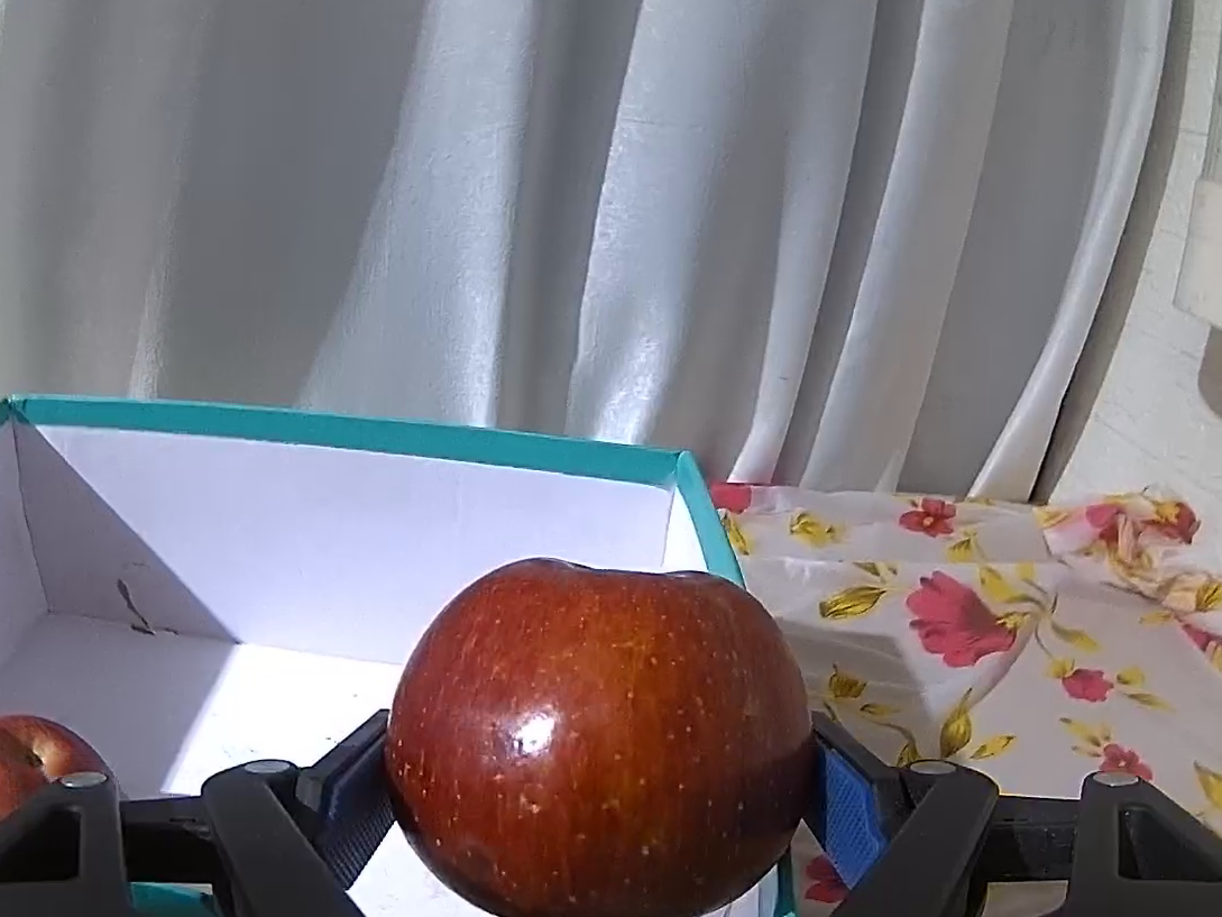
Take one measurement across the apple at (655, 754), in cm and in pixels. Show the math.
Physical size ≈ 5.8 cm
Edges: (389, 731), (812, 769)
Size in the image = √((812 - 389)² + (769 - 731)²) = 425 px
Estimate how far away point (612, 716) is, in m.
0.098
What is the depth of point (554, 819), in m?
0.096
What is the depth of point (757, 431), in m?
0.510
